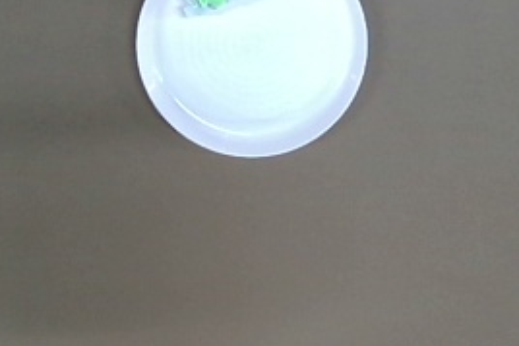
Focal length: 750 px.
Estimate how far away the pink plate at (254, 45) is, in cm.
60.1
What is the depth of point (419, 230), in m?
0.672
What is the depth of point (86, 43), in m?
0.607
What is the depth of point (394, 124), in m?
0.644
